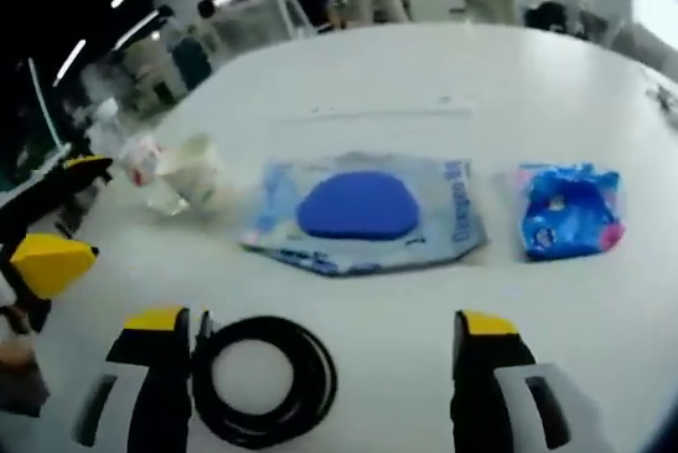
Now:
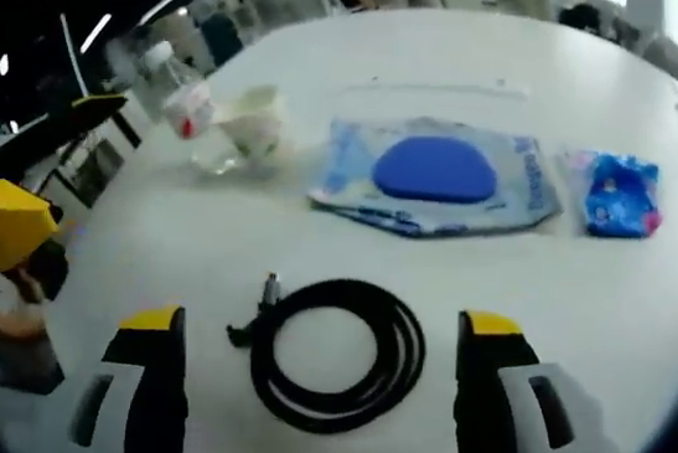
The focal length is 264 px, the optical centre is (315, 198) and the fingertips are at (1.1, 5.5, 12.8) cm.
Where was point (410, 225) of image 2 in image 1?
[328, 264]
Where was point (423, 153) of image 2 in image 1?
[347, 190]
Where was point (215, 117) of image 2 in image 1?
[159, 168]
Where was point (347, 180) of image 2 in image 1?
[276, 221]
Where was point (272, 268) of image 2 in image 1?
[206, 305]
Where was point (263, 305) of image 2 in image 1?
[199, 338]
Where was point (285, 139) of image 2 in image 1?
[222, 184]
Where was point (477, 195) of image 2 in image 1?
[398, 230]
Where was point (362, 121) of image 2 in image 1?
[293, 160]
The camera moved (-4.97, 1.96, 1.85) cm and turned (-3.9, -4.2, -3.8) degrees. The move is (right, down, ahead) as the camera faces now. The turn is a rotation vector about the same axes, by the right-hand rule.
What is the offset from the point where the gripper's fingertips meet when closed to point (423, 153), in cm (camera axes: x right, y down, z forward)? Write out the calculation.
In image 1: (347, 190)
Lens distortion: too large to triangulate
Depth by eye ≈ 22.3 cm
Right of the camera ≈ 9.8 cm
Down from the camera ≈ -4.1 cm
From the fingertips = (right, down, depth) − fingertips = (9.8, -4.1, 22.3) − (1.1, 5.5, 12.8) = (8.7, -9.6, 9.5) cm
Is that point where the fingertips would close? no
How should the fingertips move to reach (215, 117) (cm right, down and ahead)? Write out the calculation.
In image 1: (159, 168)
Lens distortion: too large to triangulate
Depth by eye ≈ 24.7 cm
Right of the camera ≈ -10.3 cm
Down from the camera ≈ -8.3 cm
From the fingertips = (right, down, depth) − fingertips = (-10.3, -8.3, 24.7) − (1.1, 5.5, 12.8) = (-11.4, -13.8, 11.9) cm
Is that point where the fingertips would close? no
